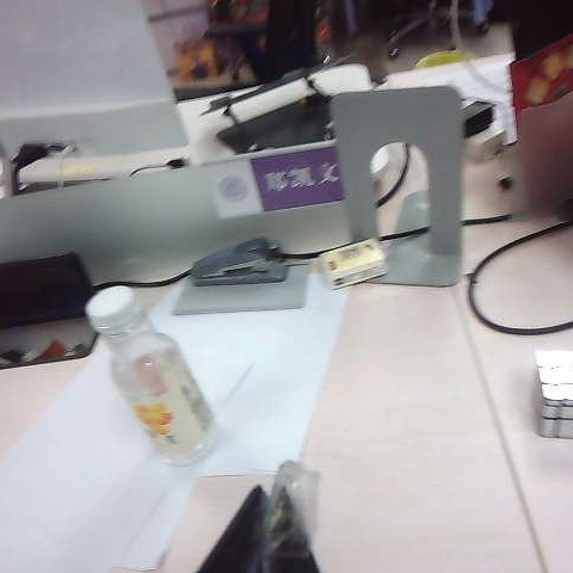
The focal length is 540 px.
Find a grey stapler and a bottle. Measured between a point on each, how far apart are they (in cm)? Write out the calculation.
Grey stapler: pixel (253, 262), depth ~ 74.2 cm
Bottle: pixel (149, 369), depth ~ 47.7 cm
Gap across the image ~ 12.1 cm
Depth gap = 74.2 - 47.7 = 26.5 cm
Straight-line distance = sqrt(gap across the image**2 + depth gap**2) = sqrt(12.1**2 + 26.5**2) = 29.1 cm
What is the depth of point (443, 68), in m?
1.204
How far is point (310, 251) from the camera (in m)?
0.783
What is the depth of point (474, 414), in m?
0.545
